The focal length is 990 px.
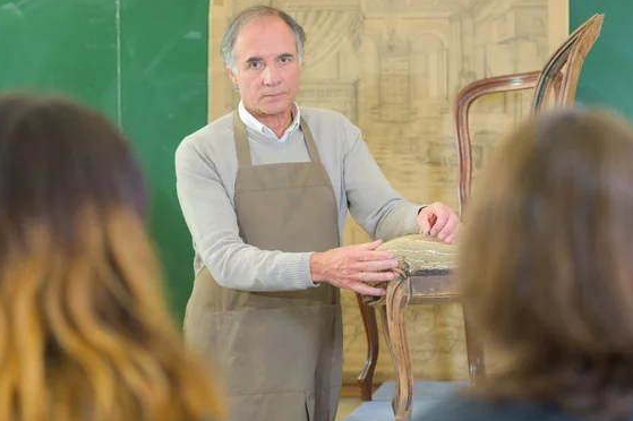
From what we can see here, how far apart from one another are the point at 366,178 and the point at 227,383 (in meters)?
0.74

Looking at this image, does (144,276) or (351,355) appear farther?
(351,355)

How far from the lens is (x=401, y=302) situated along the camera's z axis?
2.61 m

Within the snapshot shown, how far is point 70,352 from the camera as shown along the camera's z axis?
0.97m

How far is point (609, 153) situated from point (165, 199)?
3.62m

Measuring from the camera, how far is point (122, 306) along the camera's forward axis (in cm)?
102

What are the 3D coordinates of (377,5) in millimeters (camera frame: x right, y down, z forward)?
(263, -883, 4264)

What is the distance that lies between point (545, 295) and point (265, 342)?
193 cm

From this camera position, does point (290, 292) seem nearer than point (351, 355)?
Yes

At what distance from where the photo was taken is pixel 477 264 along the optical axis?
99 centimetres

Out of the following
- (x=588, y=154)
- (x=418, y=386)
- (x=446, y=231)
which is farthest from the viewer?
(x=418, y=386)

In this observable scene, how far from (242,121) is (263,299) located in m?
0.54

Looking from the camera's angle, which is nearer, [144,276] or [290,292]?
[144,276]

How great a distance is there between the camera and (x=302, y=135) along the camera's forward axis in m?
2.99

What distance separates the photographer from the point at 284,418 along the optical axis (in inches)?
110

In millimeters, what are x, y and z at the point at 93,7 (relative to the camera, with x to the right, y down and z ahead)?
(-993, -905, 4411)

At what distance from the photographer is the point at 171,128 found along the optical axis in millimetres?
4412

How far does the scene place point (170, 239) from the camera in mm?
4426

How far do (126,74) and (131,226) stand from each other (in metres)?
3.51

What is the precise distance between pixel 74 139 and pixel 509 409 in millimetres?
514

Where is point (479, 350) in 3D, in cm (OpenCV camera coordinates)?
(57, 49, 350)

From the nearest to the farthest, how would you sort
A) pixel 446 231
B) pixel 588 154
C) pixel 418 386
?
pixel 588 154, pixel 446 231, pixel 418 386

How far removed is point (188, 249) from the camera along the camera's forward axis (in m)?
4.42
